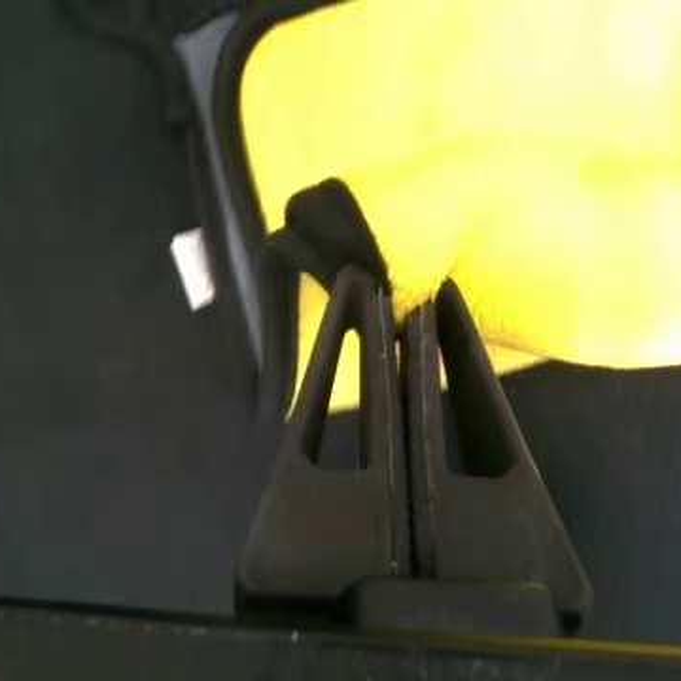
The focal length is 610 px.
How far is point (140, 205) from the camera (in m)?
0.218
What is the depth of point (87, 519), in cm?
21.4
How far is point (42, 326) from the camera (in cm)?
21.3
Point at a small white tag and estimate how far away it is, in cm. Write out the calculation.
Location: (188, 246)
Edge pixels: (184, 233), (202, 304)
Span in the image = √((202 - 184)² + (304 - 233)²) = 73 px
Real span ≈ 2.7 cm
Distance from the camera = focal length · real span / span in the image = 610 · 2.7 / 73 = 22.6 cm
